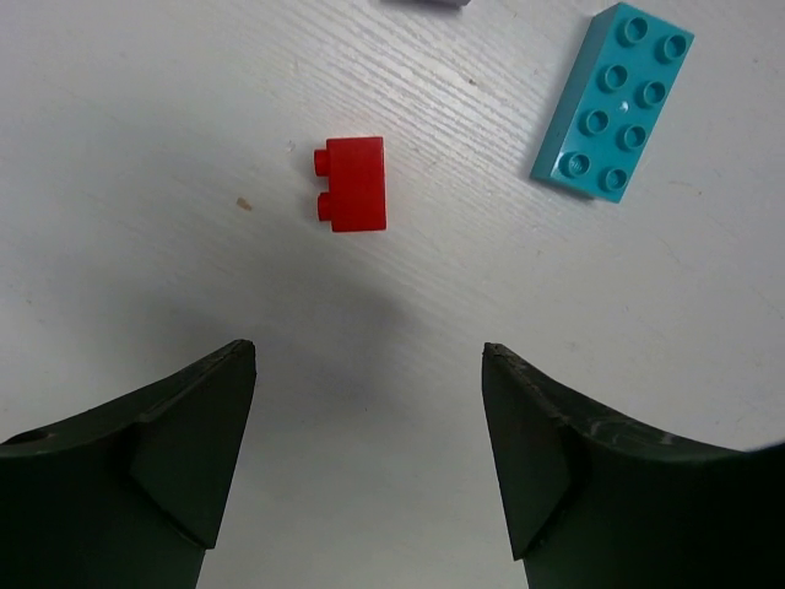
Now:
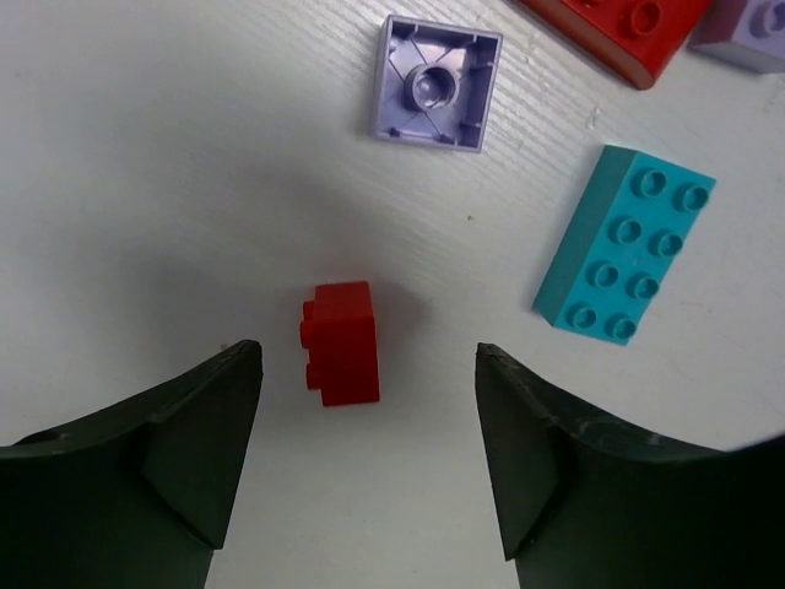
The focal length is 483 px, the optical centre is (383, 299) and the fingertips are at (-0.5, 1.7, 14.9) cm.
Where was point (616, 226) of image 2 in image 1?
[604, 72]
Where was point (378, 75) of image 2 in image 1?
out of view
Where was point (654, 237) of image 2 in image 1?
[639, 86]
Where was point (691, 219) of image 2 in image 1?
[673, 69]
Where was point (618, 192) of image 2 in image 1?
[605, 41]
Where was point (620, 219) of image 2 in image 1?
[607, 65]
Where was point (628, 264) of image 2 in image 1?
[617, 113]
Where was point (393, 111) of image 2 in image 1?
out of view
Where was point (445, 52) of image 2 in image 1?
out of view
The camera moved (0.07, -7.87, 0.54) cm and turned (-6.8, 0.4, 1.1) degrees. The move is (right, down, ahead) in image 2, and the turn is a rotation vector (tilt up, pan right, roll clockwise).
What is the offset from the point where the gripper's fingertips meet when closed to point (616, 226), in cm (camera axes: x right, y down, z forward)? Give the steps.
In image 1: (604, 72)
Lens distortion: small
Corrected for the turn = (604, 72) rotated by (6.8, -0.4, -1.1) degrees = (609, -6)
Shift in y = -6 - 226 = -232 px
Pixels from centre = -6 - 299 = -305 px
Depth = (focal length · move down - pixels from centre · move ahead) / shift = (483 · (-7.87) - (-305) · 0.54) / (-232) = (-3801.21 - (-164.7)) / (-232) = -3636.51 / (-232) = 15.7 cm
Right of the camera = (x - centre x) · depth / focal length = (616 - 383) · 15.7 / 483 = 7.6 cm
Down from the camera = (y - centre y) · depth / focal length = (226 - 299) · 15.7 / 483 = -2.4 cm
Offset = (right, down, depth) - fingertips = (7.6, -2.4, 15.7) - (-0.5, 1.7, 14.9) = (8.1, -4.1, 0.8) cm
Between the fingers? no
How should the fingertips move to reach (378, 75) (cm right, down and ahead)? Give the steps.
In image 1: out of view, so can't triangulate
Estimated depth ≈ 14.0 cm
Right of the camera = (x - centre x) · depth / focal length = (378 - 383) · 14.0 / 483 = -0.1 cm
Down from the camera = (y - centre y) · depth / focal length = (75 - 299) · 14.0 / 483 = -6.5 cm
Offset = (right, down, depth) - fingertips = (-0.1, -6.5, 14.0) - (-0.5, 1.7, 14.9) = (0.4, -8.2, -0.9) cm
Between the fingers? no
